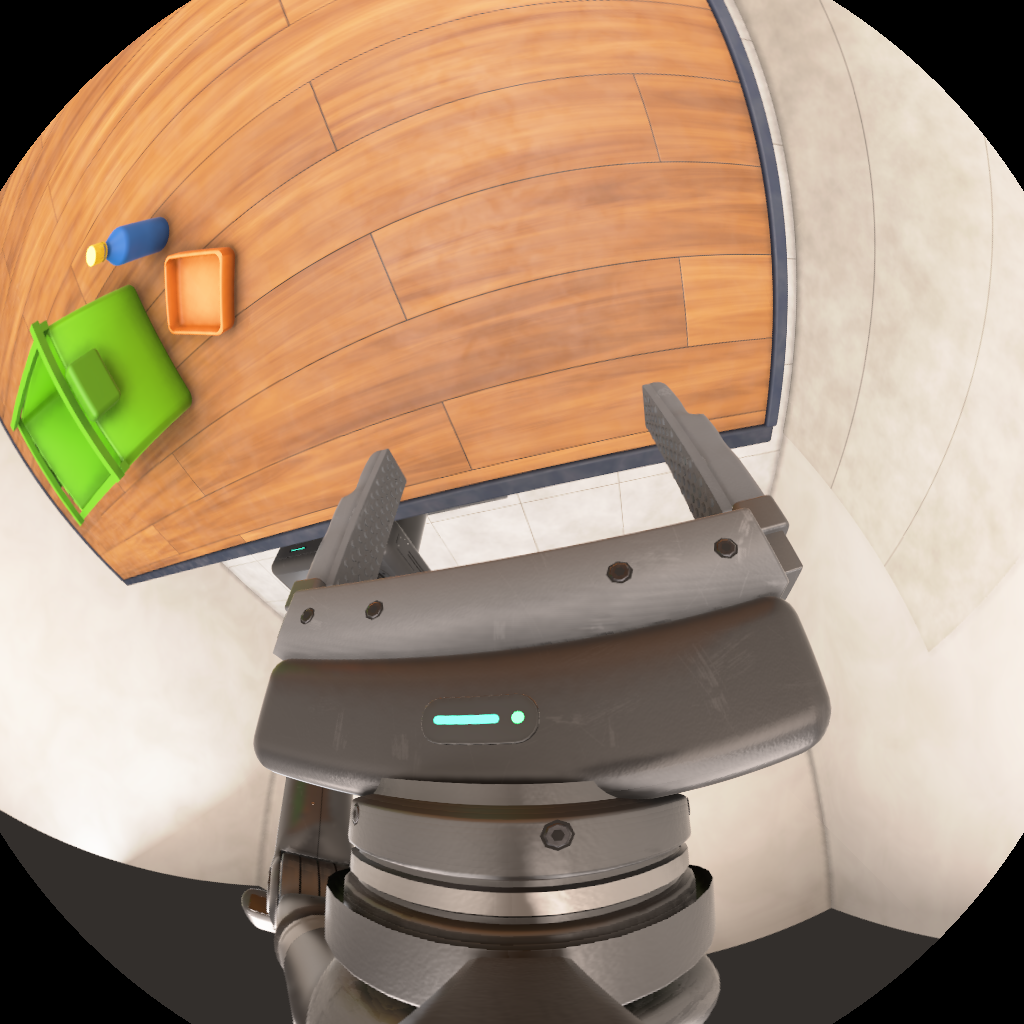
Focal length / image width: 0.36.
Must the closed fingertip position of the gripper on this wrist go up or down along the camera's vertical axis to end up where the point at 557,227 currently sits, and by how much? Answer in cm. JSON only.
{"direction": "up", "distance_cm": 27.5}

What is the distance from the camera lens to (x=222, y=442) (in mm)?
486

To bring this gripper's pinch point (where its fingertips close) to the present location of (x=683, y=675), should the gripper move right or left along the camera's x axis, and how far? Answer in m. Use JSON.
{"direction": "right", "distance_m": 0.024}

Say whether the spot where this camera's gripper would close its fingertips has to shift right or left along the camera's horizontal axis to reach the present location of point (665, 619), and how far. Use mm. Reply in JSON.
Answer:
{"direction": "right", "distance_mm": 24}

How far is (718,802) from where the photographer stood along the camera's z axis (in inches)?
46.98

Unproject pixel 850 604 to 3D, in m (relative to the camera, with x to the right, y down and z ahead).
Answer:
(1.344, 0.367, 0.969)

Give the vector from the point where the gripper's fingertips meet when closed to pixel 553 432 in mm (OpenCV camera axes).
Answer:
(57, -78, 346)

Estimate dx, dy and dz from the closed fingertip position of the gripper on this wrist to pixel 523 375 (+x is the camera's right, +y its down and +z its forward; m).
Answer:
(0.013, -0.139, 0.287)

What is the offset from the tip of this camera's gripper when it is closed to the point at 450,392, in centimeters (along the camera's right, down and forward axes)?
(-8.1, -12.3, 30.2)

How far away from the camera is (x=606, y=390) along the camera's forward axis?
0.45 metres

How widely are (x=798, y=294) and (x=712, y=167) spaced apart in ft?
3.80

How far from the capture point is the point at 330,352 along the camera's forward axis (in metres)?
0.40

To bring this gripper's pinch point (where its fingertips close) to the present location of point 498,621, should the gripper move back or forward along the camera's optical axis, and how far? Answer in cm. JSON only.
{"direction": "back", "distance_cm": 8.9}

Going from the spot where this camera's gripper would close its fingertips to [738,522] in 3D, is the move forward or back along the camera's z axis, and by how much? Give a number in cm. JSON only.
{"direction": "back", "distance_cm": 9.0}

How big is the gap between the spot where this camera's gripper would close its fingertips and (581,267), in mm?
316

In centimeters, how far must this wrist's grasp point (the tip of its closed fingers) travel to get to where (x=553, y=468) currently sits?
38.8

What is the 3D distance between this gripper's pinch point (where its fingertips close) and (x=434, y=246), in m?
0.32

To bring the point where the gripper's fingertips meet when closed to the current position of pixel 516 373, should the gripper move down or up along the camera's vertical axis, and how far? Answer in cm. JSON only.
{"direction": "up", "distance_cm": 14.1}

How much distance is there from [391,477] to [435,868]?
0.474 ft

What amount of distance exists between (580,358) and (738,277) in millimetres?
240
